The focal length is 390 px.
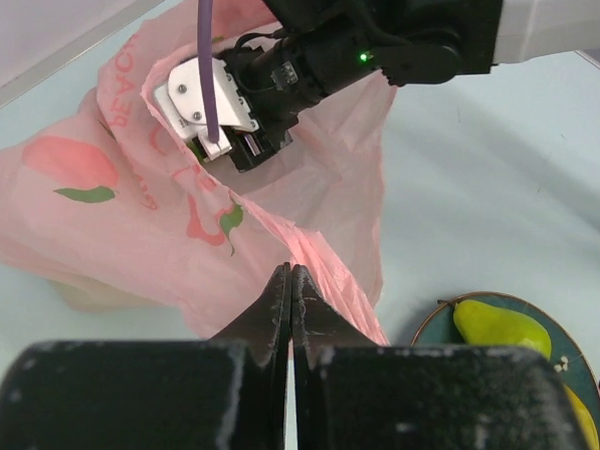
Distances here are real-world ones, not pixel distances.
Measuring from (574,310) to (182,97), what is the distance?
1.564 feet

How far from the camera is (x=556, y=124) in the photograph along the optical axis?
55.0cm

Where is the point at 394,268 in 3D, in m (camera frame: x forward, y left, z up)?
(0.433, -0.104, -0.048)

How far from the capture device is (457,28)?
0.235 meters

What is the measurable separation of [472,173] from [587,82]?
27.8 cm

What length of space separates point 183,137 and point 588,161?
1.797 ft

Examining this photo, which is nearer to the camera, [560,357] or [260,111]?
[260,111]

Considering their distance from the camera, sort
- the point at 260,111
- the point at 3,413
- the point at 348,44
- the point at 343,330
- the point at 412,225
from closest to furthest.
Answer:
1. the point at 3,413
2. the point at 343,330
3. the point at 348,44
4. the point at 260,111
5. the point at 412,225

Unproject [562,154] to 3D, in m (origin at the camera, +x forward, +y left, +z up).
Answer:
(0.532, -0.356, 0.096)

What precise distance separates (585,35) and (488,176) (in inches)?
11.11

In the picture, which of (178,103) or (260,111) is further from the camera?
(260,111)

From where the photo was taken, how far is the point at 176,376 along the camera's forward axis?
0.033 metres

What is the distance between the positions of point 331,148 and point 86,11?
34.7 centimetres

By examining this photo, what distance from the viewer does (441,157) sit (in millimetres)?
496

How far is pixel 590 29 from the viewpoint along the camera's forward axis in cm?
22.7

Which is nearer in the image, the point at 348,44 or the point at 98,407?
the point at 98,407

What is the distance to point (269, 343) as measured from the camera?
7.8 centimetres

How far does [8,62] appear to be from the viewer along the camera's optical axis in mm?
434

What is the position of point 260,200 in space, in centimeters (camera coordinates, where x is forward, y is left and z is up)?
(40.3, 4.0, 2.5)

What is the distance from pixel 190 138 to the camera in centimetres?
26.2

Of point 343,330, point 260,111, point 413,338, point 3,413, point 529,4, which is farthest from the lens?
point 413,338

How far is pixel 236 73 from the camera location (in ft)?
0.983

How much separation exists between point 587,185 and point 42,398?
2.091 ft
